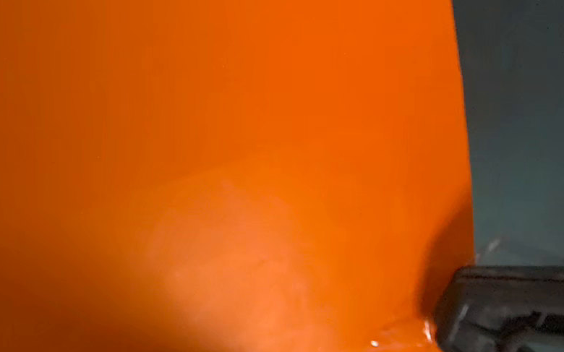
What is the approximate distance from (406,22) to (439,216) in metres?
0.042

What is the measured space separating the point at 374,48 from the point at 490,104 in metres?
0.134

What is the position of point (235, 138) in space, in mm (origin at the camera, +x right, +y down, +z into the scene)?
(-8, -6, 84)

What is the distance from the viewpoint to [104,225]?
73 mm

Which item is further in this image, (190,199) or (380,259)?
(380,259)

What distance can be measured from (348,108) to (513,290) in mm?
53

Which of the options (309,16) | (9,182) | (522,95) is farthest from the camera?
(522,95)

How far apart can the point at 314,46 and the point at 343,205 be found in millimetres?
29

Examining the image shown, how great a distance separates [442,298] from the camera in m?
0.114

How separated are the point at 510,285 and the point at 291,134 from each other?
0.195ft

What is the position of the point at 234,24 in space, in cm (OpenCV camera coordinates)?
(-0.8, -2.3, 8.0)

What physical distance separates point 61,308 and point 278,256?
1.41 inches

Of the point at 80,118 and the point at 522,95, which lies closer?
the point at 80,118

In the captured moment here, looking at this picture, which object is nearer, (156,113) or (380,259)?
(156,113)

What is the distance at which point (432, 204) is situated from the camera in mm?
109

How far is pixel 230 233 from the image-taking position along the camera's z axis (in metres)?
0.082

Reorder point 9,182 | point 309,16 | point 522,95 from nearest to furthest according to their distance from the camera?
point 9,182, point 309,16, point 522,95

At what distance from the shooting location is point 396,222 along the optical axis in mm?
104

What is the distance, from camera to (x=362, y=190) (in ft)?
0.322

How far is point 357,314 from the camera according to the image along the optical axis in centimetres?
10.1

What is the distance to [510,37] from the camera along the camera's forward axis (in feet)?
0.677

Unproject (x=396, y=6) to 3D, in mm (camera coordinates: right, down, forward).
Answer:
(22, -30, 94)

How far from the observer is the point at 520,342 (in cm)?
10.6
